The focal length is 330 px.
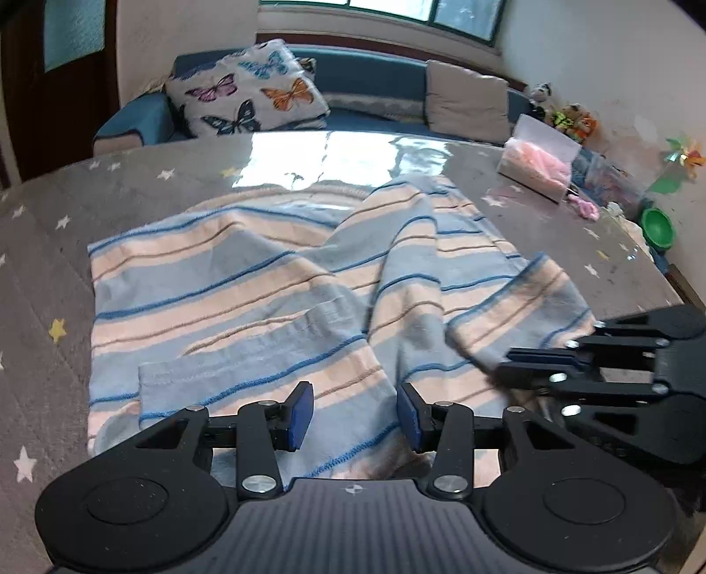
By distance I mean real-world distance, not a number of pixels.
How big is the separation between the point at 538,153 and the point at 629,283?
0.258 metres

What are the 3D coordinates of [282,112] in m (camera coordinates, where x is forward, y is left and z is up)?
(1.196, 0.317, 0.847)

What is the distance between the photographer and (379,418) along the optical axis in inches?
6.52

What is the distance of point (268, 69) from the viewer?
1.137m

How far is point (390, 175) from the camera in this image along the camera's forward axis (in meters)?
0.403

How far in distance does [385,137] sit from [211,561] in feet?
1.896

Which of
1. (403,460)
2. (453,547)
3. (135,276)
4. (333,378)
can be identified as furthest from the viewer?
(135,276)

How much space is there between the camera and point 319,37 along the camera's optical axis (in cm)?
150.8

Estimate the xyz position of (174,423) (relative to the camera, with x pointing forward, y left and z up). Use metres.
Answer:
(0.087, 0.057, -0.034)

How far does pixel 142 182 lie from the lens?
1.065ft

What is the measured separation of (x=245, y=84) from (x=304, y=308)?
4.476 ft

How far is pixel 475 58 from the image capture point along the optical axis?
207.9cm

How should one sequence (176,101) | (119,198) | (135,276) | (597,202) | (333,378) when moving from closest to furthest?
(333,378), (135,276), (119,198), (176,101), (597,202)

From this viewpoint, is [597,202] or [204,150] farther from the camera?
[597,202]

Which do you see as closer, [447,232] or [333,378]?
[333,378]

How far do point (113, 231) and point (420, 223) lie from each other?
306 millimetres

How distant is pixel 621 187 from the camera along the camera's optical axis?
51.53 inches

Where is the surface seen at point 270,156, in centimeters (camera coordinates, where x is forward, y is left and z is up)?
(39.5, 11.5, 20.7)

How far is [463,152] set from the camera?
0.529m

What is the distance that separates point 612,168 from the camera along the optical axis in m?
1.326

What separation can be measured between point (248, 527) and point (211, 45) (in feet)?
6.589

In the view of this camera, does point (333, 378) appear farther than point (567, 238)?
No

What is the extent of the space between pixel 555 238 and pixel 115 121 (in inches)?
53.87
